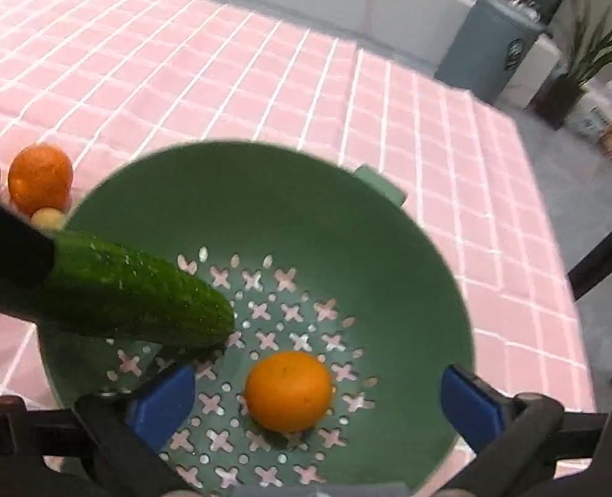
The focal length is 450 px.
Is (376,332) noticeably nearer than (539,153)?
Yes

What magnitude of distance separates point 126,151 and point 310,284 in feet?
0.538

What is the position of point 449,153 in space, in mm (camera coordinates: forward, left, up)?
(441, -142, 96)

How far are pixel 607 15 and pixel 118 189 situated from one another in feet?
6.510

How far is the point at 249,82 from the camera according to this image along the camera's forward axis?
41.2cm

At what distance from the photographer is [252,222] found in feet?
0.866

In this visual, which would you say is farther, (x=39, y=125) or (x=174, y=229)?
(x=39, y=125)

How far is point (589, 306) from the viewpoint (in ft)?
3.218

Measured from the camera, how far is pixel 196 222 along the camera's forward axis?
0.250 meters

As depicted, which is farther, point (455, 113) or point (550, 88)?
point (550, 88)

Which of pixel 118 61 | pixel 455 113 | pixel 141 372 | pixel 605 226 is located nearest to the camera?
pixel 141 372

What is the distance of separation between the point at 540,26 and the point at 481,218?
1.227 meters

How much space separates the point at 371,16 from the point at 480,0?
396 millimetres

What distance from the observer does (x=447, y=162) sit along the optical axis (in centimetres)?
42.8

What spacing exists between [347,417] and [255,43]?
39.7cm

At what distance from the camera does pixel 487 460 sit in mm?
67

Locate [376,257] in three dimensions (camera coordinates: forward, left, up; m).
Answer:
(0.244, -0.037, -0.005)

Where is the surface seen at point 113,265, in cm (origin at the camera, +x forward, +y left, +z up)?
(14.3, 6.3, -0.5)

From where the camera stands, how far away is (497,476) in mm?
61

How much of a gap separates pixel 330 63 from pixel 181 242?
1.070 feet

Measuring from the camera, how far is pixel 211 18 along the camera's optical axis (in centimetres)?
48.3

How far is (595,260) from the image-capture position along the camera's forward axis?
0.558 m

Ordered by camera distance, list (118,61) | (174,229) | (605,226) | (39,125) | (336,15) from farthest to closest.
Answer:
(336,15)
(605,226)
(118,61)
(39,125)
(174,229)
